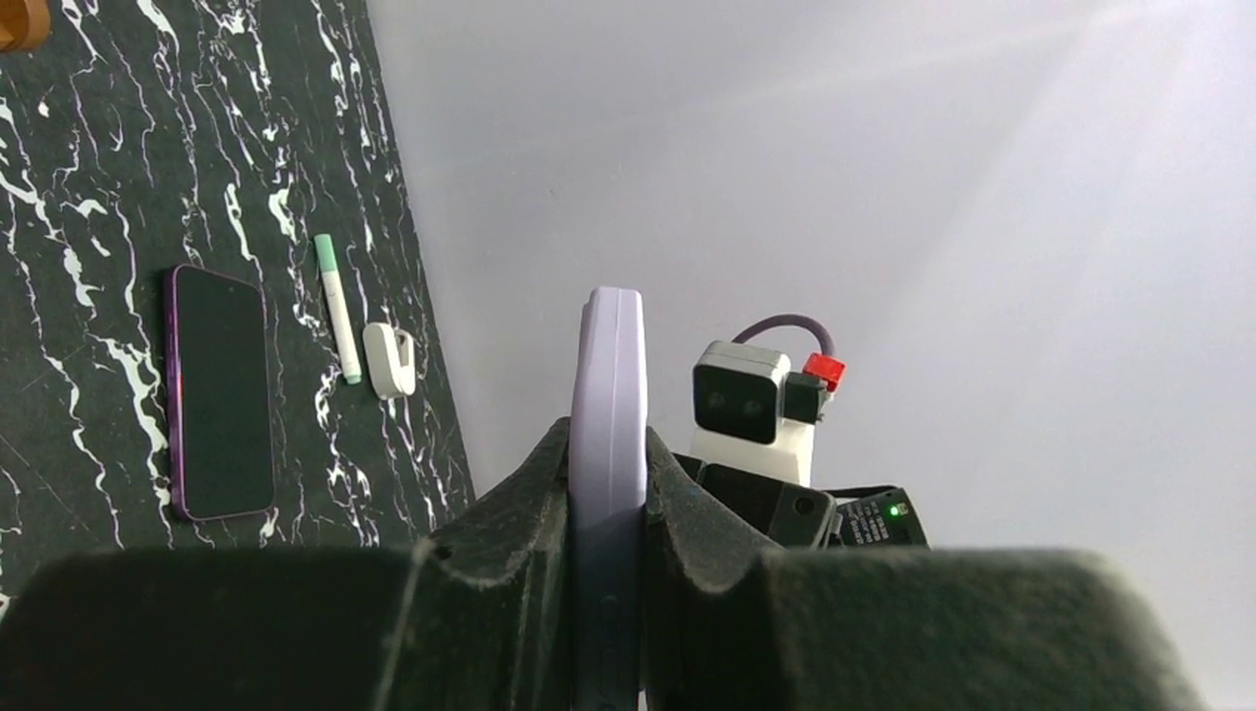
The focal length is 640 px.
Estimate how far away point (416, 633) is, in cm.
3.8
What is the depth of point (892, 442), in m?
0.710
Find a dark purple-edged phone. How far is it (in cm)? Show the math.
Position in the image: (215, 314)
Edges: (211, 273), (224, 515)
Apparent size = sqrt((224 - 211)^2 + (515 - 273)^2) = 242 px
Actual size ≈ 14.4 cm
Distance from the camera = focal length * actual size / apparent size = 640 * 14.4 / 242 = 38.1 cm
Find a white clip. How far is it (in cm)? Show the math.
Position in the image: (390, 344)
Edges: (388, 325), (391, 398)
Apparent size = sqrt((391 - 388)^2 + (398 - 325)^2) = 73 px
Actual size ≈ 6.4 cm
Distance from the camera = focal length * actual size / apparent size = 640 * 6.4 / 73 = 56.1 cm
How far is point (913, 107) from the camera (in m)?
0.666
